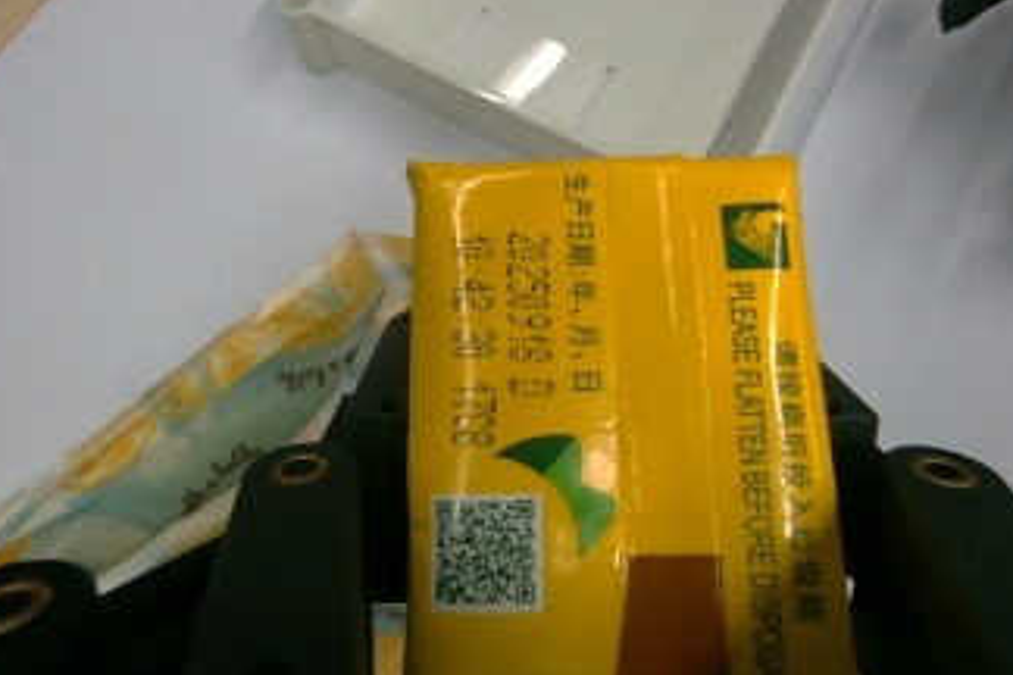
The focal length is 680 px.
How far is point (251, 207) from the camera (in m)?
0.273
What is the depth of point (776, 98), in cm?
24.9
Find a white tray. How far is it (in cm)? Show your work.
Pixel: (598, 45)
Opposite edges: (301, 46), (842, 46)
Apparent span = 842 - 301 = 541 px
Actual span ≈ 23.5 cm
Distance from the camera = focal length * actual span / apparent span = 680 * 23.5 / 541 = 29.5 cm
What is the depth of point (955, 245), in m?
0.267
